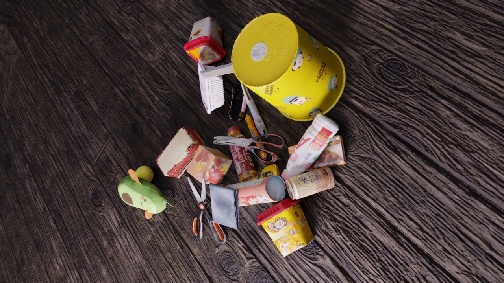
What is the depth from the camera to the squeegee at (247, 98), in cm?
109.2
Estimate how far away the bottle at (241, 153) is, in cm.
109.5
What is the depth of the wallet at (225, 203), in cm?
102.1
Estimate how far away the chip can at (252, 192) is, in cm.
99.9
